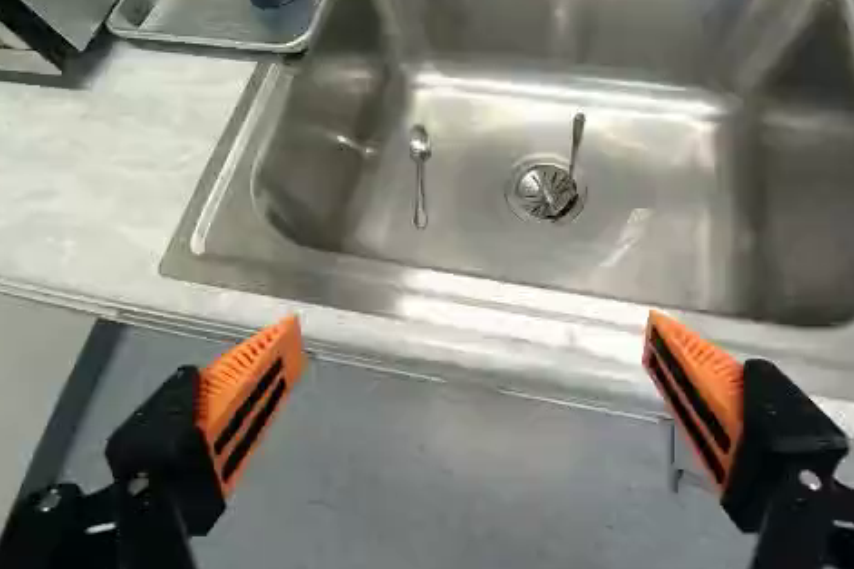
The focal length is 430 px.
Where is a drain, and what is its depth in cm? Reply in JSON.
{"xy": [539, 191], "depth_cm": 61.7}
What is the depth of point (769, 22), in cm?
50.5
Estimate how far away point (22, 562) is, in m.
0.086
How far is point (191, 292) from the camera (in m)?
0.359
